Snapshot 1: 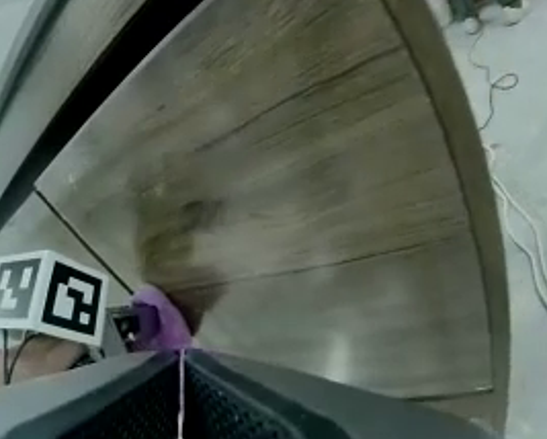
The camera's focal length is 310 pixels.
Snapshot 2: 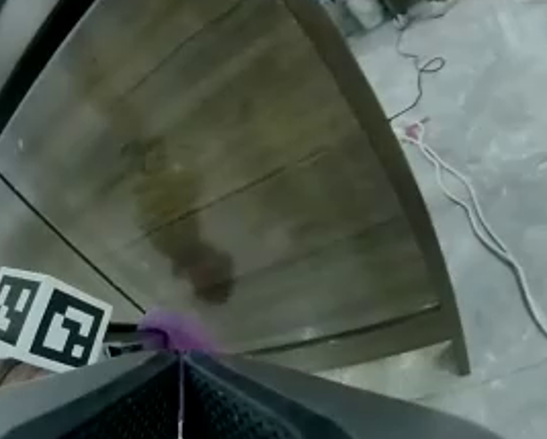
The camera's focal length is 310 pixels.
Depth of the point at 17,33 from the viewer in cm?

17.8 centimeters

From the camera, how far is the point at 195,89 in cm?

22.2 centimeters

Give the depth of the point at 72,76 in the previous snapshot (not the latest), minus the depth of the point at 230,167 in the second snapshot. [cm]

-8.2 centimeters

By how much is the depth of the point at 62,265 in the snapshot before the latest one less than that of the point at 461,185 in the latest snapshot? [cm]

54.2 centimeters

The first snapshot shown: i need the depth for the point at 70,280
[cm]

20.1 centimeters

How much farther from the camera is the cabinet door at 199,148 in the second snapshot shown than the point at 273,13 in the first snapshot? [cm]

10.8 centimeters

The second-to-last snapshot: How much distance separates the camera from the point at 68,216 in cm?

29.7 centimeters

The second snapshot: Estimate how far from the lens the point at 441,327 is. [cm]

38.0 centimeters

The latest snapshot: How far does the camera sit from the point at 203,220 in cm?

30.0 centimeters

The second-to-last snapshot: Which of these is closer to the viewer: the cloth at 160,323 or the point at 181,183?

the point at 181,183

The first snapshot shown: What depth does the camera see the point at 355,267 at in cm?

24.5 centimeters

